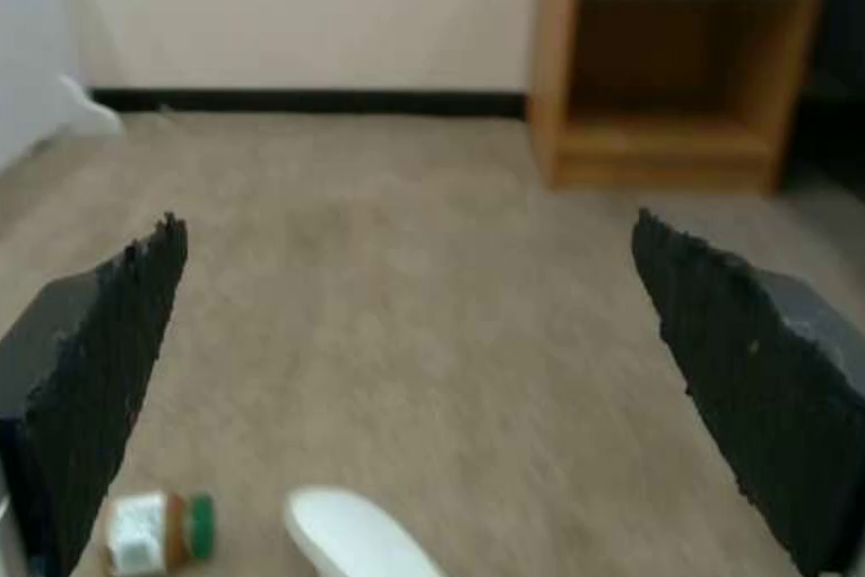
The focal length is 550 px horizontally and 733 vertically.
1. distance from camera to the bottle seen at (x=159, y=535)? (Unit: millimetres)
491
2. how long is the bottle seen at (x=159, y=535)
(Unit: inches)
3.7
